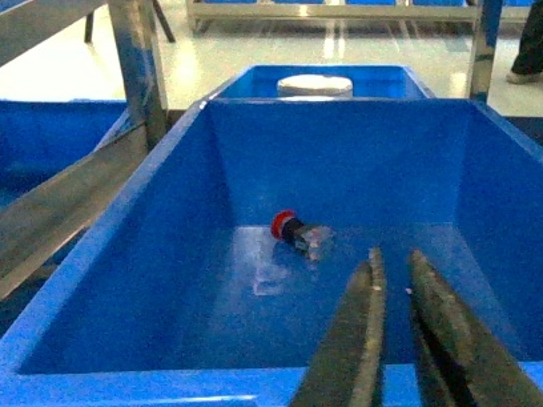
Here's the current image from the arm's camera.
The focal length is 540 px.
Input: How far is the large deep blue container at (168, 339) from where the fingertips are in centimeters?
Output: 40.1
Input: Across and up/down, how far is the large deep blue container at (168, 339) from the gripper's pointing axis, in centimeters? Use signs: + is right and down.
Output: [-15.5, 28.7]
